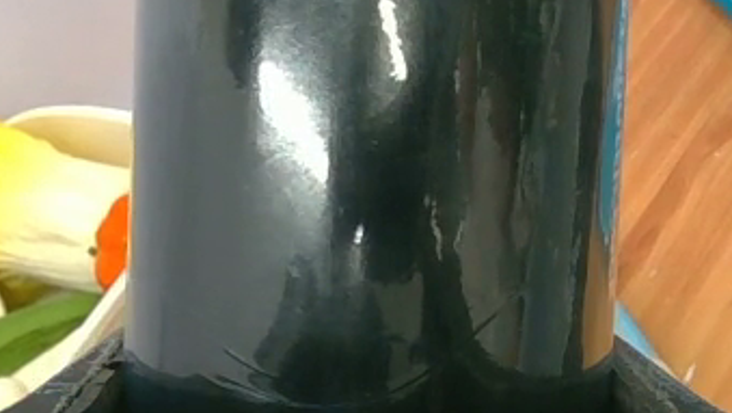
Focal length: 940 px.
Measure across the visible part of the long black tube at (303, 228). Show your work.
True size: about 5.7 cm
Endpoints: (134, 223), (609, 238)
Size in the image = sqrt((609 - 134)^2 + (238 - 223)^2) = 475 px
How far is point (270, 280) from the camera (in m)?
0.101
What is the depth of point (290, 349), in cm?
10.1
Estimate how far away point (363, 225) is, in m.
0.098
